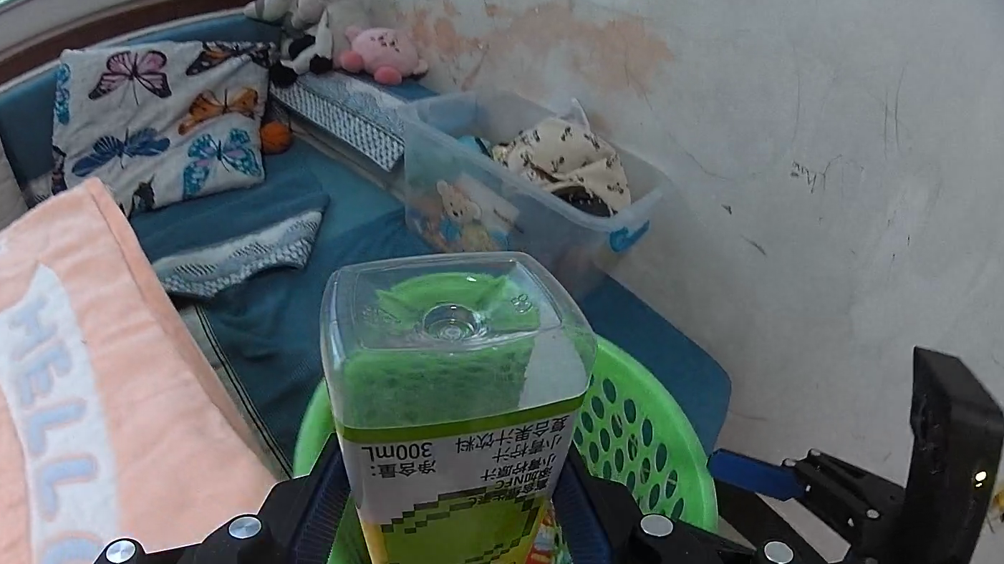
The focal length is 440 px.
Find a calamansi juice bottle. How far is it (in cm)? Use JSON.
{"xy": [457, 363], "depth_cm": 7.7}
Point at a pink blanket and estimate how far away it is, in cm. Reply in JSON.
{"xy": [91, 389], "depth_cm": 22.2}
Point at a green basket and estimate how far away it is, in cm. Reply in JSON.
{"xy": [636, 437], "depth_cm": 31.6}
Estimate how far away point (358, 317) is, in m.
0.084
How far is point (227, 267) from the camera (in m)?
0.720
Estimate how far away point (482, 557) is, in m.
0.117
